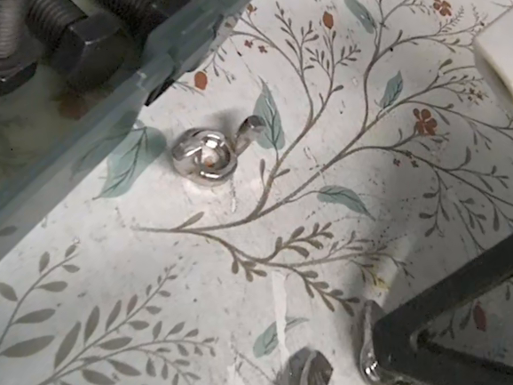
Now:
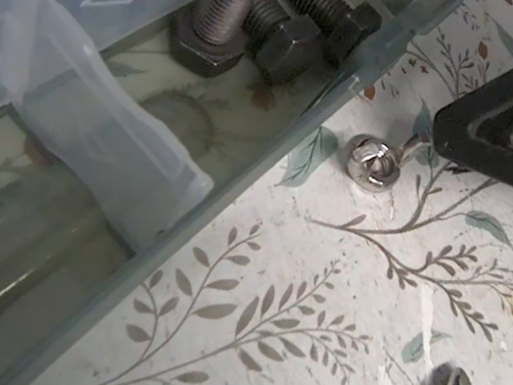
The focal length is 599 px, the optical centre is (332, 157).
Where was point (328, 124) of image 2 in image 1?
[153, 124]
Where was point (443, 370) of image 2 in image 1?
[300, 356]
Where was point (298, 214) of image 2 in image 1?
[123, 225]
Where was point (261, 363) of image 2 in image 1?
out of view
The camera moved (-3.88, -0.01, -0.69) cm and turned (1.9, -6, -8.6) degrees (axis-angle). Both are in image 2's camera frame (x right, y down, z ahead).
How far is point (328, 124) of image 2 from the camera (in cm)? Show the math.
Match in image 1: (153, 124)
Lens distortion: small
With the camera's turn undone = (153, 124) rotated by (-1.9, 6, 8.6) degrees = (225, 123)
Parallax in x = 225 - 328 = -103 px
Pixels from centre = 225 - 332 = -107 px
Depth = (focal length × move right - pixels from centre × move ahead) / parallax = (599 × (-3.88) - (-107) × (-0.69)) / (-103) = (-2324.12 - 73.83) / (-103) = -2397.95 / (-103) = 23.3 cm
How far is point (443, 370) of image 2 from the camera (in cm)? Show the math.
Match in image 1: (300, 356)
Lens distortion: small, but non-square pixels can throw off triangulation
Depth ≈ 21.4 cm
